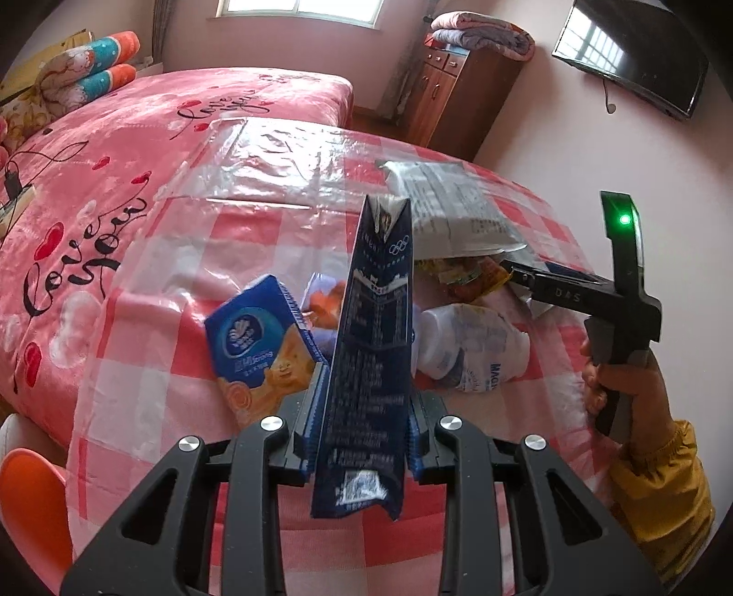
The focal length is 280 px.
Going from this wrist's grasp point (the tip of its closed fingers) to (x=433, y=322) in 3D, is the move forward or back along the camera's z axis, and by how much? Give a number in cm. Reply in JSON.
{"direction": "forward", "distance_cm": 3.2}

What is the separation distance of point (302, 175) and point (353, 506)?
0.917 feet

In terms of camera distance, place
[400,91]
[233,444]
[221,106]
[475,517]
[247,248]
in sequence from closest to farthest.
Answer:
1. [475,517]
2. [233,444]
3. [247,248]
4. [221,106]
5. [400,91]

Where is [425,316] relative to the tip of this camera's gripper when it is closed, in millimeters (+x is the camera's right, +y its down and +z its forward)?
(38, -25, 35)

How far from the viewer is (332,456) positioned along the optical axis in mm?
73

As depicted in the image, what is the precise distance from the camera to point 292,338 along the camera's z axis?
0.132 meters

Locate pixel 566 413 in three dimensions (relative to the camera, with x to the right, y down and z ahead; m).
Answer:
(0.180, 0.101, 0.184)

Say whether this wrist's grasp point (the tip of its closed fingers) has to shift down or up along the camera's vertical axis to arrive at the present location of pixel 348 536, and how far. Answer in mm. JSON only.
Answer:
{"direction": "down", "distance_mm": 90}

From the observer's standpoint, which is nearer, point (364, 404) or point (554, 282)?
point (364, 404)

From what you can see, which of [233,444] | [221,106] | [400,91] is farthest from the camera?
[400,91]

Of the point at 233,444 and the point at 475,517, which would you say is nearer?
the point at 475,517

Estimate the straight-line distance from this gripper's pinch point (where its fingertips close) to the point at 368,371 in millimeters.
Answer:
48

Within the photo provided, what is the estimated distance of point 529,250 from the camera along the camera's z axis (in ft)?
0.927

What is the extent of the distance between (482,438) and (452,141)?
164.1cm

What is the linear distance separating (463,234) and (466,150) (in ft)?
5.052

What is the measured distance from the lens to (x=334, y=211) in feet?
0.802

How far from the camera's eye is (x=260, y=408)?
120 mm

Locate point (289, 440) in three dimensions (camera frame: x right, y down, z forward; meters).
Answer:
(-0.021, 0.040, 0.071)

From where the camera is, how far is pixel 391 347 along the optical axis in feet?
0.287

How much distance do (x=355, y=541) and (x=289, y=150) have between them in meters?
0.364

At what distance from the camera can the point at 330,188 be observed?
263mm

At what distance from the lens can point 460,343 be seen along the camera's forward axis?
0.169 metres

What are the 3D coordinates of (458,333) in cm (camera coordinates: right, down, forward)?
(6.1, 2.2, 17.0)

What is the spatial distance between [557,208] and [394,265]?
106.1 cm

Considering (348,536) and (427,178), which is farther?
(427,178)

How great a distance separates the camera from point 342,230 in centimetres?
23.2

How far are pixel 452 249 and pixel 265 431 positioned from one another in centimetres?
15.6
